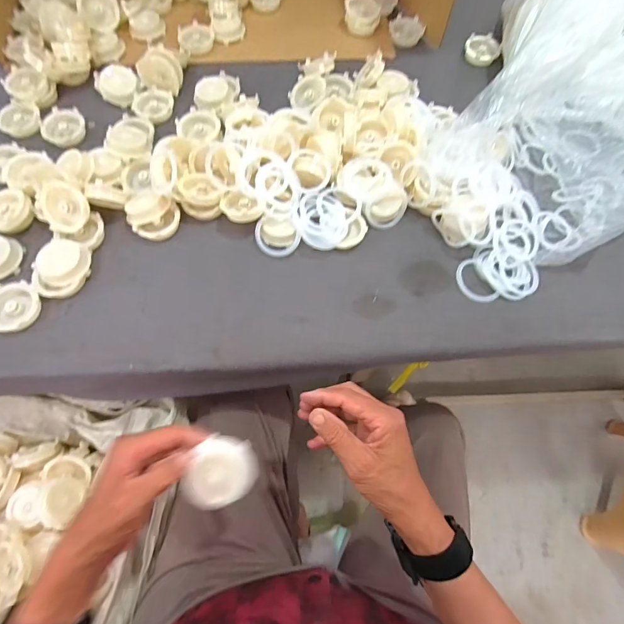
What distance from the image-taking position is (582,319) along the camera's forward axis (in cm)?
46.2

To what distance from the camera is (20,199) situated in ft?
1.532

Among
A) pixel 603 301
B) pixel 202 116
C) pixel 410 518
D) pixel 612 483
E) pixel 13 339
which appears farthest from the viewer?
pixel 612 483

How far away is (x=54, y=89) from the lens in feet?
1.889

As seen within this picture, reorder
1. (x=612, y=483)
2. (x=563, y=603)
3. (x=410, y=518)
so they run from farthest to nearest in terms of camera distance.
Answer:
(x=612, y=483)
(x=563, y=603)
(x=410, y=518)

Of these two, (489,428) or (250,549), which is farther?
(489,428)

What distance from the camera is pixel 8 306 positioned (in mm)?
439

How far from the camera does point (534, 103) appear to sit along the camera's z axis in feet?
1.565

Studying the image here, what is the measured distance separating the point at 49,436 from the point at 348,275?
0.488 metres

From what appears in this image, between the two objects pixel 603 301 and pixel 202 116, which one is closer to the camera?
pixel 603 301

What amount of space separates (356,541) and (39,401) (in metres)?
0.477

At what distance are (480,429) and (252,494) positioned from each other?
841 mm

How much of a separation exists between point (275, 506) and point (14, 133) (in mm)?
647

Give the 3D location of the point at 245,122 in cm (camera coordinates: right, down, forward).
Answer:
(-8.5, -24.5, 49.2)

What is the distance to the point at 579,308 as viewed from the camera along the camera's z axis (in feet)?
1.537

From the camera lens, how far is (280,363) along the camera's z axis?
0.435m

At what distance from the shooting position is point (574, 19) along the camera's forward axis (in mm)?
490

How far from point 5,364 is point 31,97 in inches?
15.92

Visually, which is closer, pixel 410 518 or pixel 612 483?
pixel 410 518

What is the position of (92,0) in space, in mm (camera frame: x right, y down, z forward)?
(-339, -483, 596)

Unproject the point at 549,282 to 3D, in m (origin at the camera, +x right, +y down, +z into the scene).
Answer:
(0.305, -0.038, 0.478)

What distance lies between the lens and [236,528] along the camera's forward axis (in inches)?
17.75

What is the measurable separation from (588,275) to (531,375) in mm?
852
